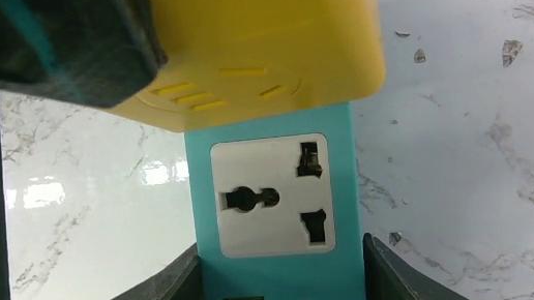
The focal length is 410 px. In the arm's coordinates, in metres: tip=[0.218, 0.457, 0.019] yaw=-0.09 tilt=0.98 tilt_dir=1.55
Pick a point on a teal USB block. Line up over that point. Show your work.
Teal USB block: at (274, 198)
Where the gripper would land: (289, 249)
Gap right in the image ≈ 0.000 m
Gap up in the image ≈ 0.016 m
Image right, in the arm's axes = (cos(yaw), sin(yaw)) = (cos(-0.09), sin(-0.09)) = (0.996, -0.090)
Image up, in the arm's axes = (-sin(yaw), cos(yaw)) = (0.090, 0.996)
Move = gap right · image right + gap up · image up = 0.000 · (0.996, -0.090) + 0.016 · (0.090, 0.996) = (0.001, 0.016) m
Goal = tip + move = (0.218, 0.457) + (0.001, 0.016) = (0.219, 0.473) m
Distance to move = √(0.001² + 0.016²) = 0.016 m
Lined up already (within 0.02 m)? 0.016 < 0.02, so yes
